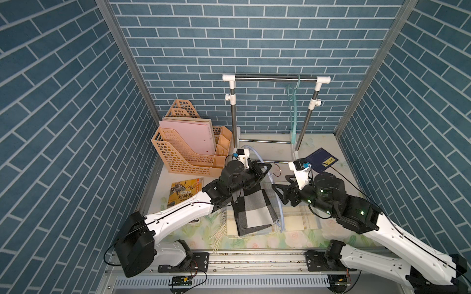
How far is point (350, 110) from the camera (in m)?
1.10
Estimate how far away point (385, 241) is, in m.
0.44
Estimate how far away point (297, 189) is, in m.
0.56
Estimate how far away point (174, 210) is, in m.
0.48
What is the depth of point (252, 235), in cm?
82.1
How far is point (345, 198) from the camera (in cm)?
49.0
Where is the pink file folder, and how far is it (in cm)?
(199, 138), 92.3 cm
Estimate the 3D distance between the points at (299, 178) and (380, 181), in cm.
59.1
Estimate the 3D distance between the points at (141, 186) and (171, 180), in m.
0.16
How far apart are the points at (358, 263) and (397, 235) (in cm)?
22.7
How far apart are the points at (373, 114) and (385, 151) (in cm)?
20.9
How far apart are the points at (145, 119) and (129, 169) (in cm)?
31.2
